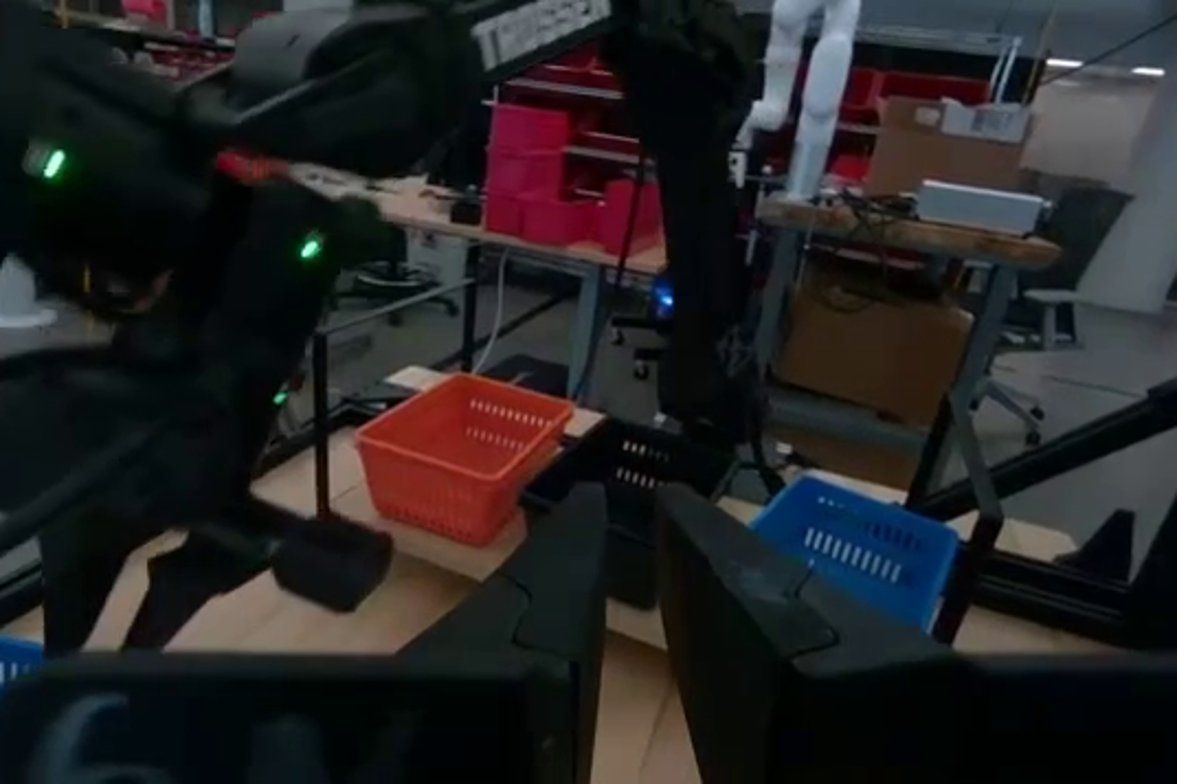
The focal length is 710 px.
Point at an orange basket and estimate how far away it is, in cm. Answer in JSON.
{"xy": [488, 422], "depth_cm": 61.5}
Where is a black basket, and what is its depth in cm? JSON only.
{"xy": [629, 455], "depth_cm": 58.6}
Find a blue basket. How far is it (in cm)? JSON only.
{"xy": [879, 550], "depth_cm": 51.1}
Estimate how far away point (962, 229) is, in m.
1.959
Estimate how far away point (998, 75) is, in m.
4.006
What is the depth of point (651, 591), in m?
0.448
